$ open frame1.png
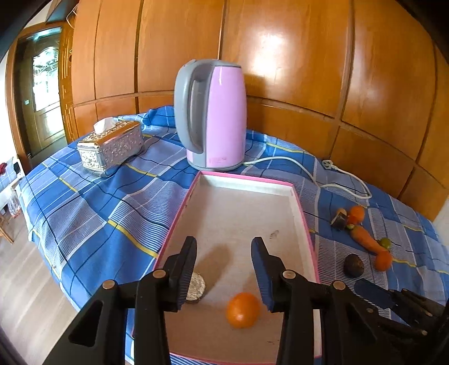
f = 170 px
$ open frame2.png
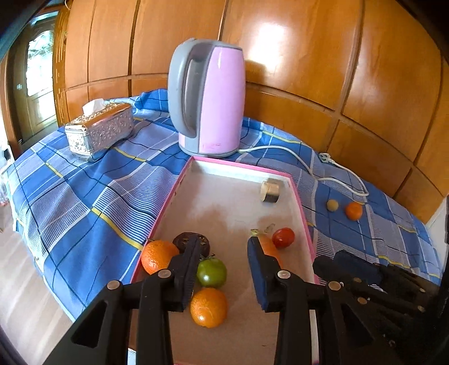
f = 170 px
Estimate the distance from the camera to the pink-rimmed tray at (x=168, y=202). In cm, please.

About 21.9cm.

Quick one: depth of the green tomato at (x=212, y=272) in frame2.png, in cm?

About 15.3cm.

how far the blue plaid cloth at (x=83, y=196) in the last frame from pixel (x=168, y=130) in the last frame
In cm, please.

About 29.3cm.

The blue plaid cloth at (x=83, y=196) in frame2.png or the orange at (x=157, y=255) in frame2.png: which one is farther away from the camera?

The blue plaid cloth.

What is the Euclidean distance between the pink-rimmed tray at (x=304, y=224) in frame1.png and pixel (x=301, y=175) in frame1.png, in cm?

About 21.0cm.

